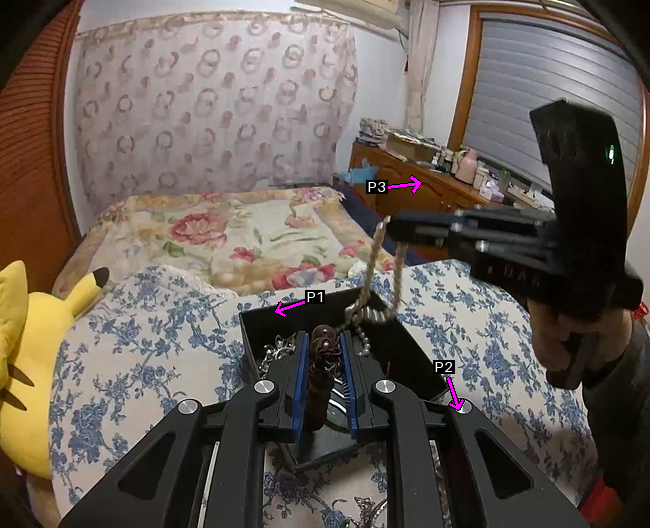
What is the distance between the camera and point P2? Roughly 6.2 centimetres.
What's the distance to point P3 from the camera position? Roughly 151.7 centimetres.
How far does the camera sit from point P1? Roughly 20.6 centimetres.
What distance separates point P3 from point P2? Roughly 170.8 centimetres.
